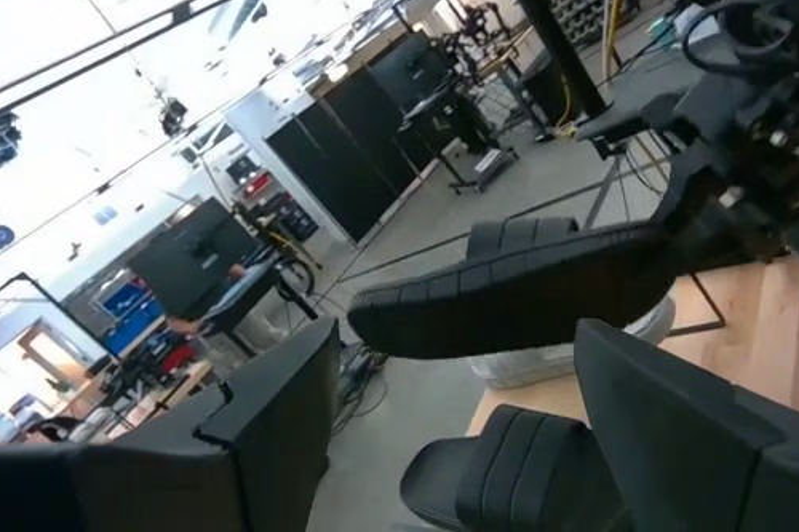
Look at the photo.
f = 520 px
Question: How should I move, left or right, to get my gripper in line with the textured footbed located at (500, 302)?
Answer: right

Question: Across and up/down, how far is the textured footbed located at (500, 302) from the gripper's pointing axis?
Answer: 2.1in right, 4.3in down

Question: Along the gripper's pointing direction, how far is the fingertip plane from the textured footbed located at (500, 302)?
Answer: approx. 9.6in

